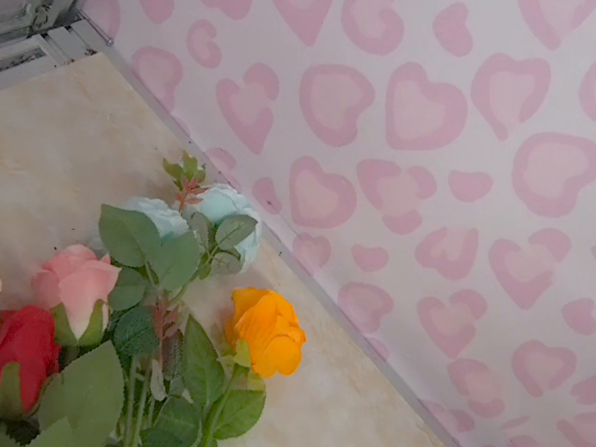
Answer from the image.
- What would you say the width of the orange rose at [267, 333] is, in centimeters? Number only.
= 6.4
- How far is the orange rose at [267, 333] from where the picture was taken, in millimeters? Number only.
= 449
